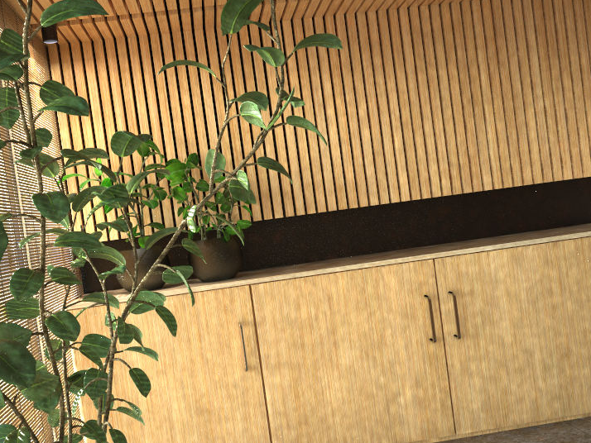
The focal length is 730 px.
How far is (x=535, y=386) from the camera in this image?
16.3 feet

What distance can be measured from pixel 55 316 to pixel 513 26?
14.3 feet

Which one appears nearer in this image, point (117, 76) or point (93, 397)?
point (93, 397)

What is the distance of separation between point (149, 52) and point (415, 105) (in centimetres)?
199

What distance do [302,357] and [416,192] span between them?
1.58 meters

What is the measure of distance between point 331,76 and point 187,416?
2656mm

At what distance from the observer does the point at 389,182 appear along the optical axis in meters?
5.48

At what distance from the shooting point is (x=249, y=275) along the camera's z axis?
5066 mm

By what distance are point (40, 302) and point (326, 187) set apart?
3.17m

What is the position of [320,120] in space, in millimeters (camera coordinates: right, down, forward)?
(185, -745, 5426)

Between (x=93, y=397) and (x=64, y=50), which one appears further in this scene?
(x=64, y=50)

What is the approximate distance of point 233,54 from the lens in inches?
211

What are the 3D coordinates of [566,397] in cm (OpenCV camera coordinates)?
(185, 120, 500)

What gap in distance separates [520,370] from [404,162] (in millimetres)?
1703

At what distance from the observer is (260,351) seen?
4.76m

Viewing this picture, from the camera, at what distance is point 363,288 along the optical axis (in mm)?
4842

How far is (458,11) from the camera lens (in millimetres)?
5553

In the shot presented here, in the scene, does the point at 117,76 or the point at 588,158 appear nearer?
the point at 117,76

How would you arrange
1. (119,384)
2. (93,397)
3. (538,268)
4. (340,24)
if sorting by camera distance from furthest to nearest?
(340,24) → (538,268) → (119,384) → (93,397)

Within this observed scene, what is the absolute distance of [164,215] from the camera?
529 cm

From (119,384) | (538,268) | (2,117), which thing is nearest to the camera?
(2,117)

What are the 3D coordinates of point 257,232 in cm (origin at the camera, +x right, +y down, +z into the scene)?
(-29, 9, 557)

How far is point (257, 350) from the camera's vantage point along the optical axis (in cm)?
476
